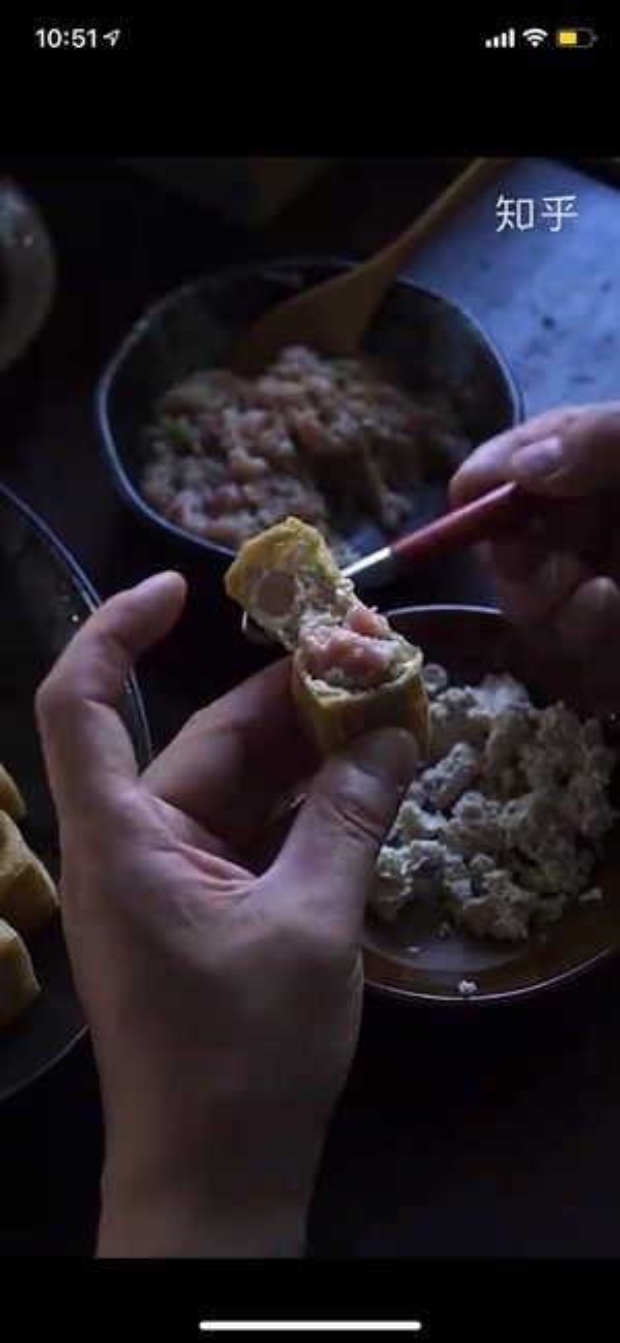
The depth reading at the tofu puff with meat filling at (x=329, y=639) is 73.1 centimetres.
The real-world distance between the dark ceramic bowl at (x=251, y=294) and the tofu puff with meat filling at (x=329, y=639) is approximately 28.2 centimetres.
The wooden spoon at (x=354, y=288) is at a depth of 96.3 centimetres.
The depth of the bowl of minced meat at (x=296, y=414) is 93.9 centimetres.
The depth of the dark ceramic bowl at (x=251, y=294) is 97.8 centimetres.
